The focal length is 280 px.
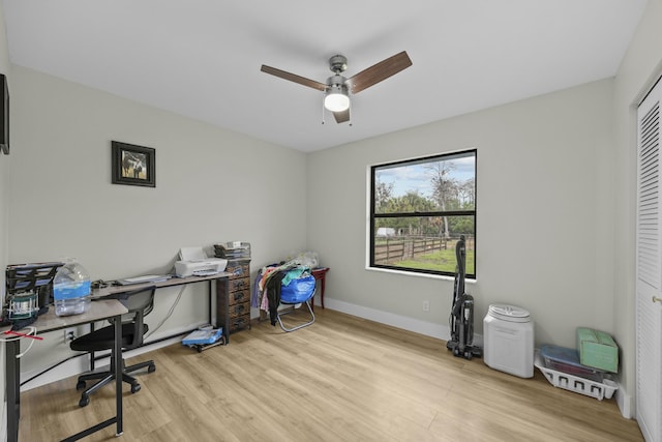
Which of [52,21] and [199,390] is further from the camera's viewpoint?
[199,390]

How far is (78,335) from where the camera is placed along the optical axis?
8.11 ft

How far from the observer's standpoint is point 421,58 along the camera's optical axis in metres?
2.07

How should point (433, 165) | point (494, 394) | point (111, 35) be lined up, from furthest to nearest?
point (433, 165)
point (494, 394)
point (111, 35)

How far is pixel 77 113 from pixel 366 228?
3.33 meters

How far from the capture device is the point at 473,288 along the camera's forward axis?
3.01m

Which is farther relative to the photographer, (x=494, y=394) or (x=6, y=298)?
(x=494, y=394)

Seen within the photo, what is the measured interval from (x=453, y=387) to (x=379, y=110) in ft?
8.84

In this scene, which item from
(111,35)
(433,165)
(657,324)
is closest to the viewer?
(657,324)

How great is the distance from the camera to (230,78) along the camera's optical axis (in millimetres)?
2365

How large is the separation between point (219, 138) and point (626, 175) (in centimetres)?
392

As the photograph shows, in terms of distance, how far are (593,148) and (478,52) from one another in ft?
4.53

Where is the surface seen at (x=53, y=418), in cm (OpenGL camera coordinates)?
(-190, -135, -190)

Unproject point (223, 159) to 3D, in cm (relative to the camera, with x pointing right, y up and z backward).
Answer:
(-138, 79, -358)

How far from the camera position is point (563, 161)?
2.51 m

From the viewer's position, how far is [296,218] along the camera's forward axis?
4.55 meters

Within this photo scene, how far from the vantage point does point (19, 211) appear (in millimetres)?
2221

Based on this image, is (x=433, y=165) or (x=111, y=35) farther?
(x=433, y=165)

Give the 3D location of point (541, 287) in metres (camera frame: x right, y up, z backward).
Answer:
(1.98, -0.62, -2.62)

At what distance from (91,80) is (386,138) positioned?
3.13 metres

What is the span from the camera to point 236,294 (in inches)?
133

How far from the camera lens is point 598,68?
2174 millimetres

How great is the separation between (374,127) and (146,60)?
2406mm
